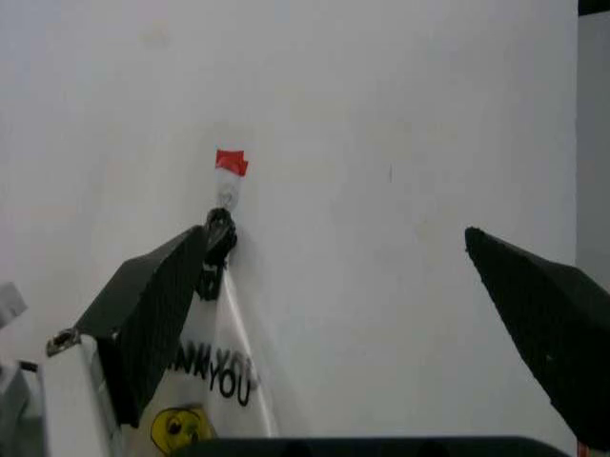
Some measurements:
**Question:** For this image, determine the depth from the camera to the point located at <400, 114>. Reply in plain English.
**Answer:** Roughly 475 mm.

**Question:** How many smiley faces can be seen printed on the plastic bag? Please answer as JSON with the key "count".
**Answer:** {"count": 1}

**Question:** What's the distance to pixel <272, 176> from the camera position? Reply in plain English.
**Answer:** It's about 504 mm away.

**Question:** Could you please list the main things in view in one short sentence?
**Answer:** A printed plastic bag with its neck tied in black and a red tip lies on a pale surface, with dark gripper fingers at the edges.

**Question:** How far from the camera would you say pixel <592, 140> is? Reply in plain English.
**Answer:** 425 mm from the camera.

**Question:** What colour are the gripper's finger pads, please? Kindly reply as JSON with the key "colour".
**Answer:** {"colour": "black"}

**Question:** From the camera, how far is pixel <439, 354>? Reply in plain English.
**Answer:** Depth: 422 mm.

